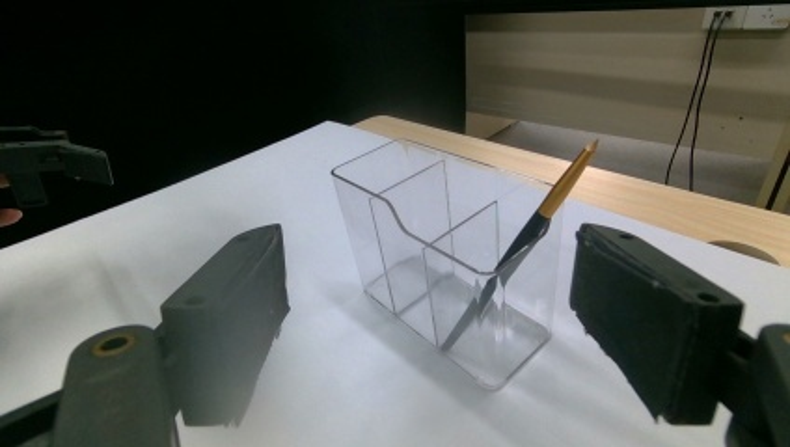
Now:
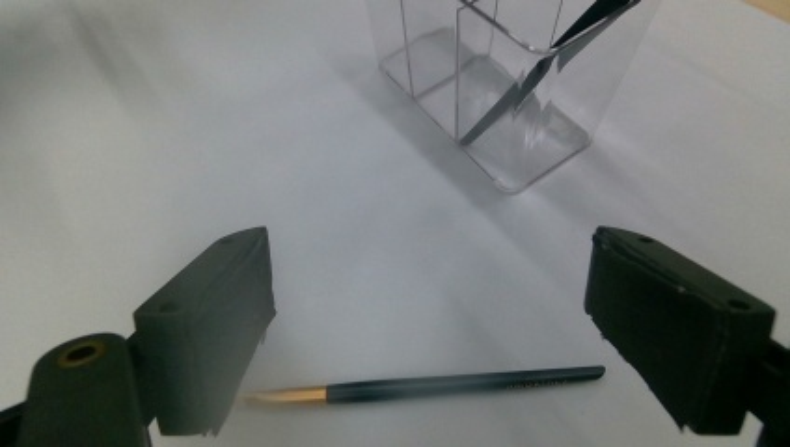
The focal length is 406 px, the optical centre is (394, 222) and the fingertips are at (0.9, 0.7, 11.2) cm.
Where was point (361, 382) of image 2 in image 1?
out of view
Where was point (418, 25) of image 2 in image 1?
[393, 255]
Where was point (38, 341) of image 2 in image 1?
out of view
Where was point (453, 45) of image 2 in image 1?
[423, 268]
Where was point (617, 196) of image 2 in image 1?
[586, 380]
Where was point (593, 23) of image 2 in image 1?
[519, 250]
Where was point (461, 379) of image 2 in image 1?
out of view
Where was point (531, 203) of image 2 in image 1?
[514, 397]
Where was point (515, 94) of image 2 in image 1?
[477, 303]
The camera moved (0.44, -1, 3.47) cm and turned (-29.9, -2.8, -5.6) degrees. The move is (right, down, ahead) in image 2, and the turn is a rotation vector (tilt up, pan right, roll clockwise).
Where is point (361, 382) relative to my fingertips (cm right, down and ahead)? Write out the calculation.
Same point in image 1: out of view, so can't triangulate
Depth by eye ≈ 16.4 cm
Right of the camera = (x - centre x) · depth / focal length = (361 - 394) · 16.4 / 406 = -1.3 cm
Down from the camera = (y - centre y) · depth / focal length = (382 - 222) · 16.4 / 406 = 6.5 cm
Offset = (right, down, depth) - fingertips = (-1.3, 6.5, 16.4) - (0.9, 0.7, 11.2) = (-2.2, 5.8, 5.2) cm
Between the fingers? no
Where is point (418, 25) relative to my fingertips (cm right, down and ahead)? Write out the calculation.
Same point in image 1: (393, 255)
Lens distortion: small, but the parallax is too slight for a reliable depth
Depth by eye ≈ 18.2 cm
Right of the camera = (x - centre x) · depth / focal length = (418 - 394) · 18.2 / 406 = 1.1 cm
Down from the camera = (y - centre y) · depth / focal length = (25 - 222) · 18.2 / 406 = -8.8 cm
Offset = (right, down, depth) - fingertips = (1.1, -8.8, 18.2) - (0.9, 0.7, 11.2) = (0.2, -9.5, 7.0) cm
Between the fingers? no
